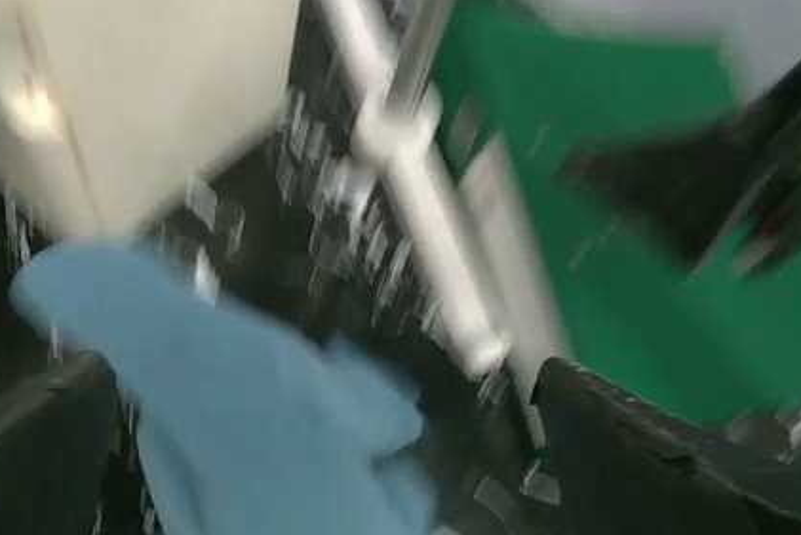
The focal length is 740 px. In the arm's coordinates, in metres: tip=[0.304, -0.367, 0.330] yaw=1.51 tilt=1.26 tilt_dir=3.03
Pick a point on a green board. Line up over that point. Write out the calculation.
Green board: at (714, 347)
Where the gripper would land: (247, 506)
Gap right in the picture ≈ 0.292 m
Gap up in the picture ≈ 0.102 m
Picture right, in the arm's axes = (cos(yaw), sin(yaw)) = (cos(1.51), sin(1.51)) = (0.061, 0.998)
Picture up, in the arm's axes = (-sin(yaw), cos(yaw)) = (-0.998, 0.061)
Move = gap right × picture right + gap up × picture up = 0.292 × (0.061, 0.998) + 0.102 × (-0.998, 0.061) = (-0.084, 0.298) m
Target = tip + move = (0.304, -0.367) + (-0.084, 0.298) = (0.220, -0.069) m
Distance to move = √((-0.084)² + 0.298²) = 0.310 m
Lined up to begin with (within 0.02 m)? 0.310 ≥ 0.02, so no
